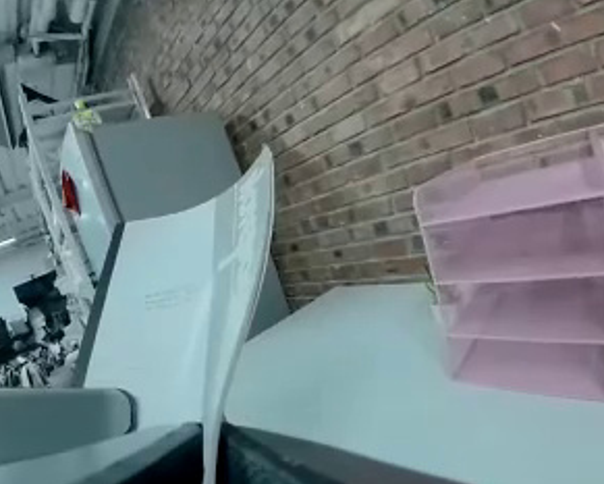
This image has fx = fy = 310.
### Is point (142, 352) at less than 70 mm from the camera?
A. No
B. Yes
A.

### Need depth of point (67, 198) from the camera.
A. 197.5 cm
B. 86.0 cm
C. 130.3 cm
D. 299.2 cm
B.

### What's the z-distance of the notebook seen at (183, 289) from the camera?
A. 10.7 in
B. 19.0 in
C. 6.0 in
C.

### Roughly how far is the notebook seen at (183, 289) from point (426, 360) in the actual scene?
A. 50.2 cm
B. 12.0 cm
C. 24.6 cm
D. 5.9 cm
A.

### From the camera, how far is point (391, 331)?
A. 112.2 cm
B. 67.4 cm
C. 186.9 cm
B.

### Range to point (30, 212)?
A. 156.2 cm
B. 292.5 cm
B.

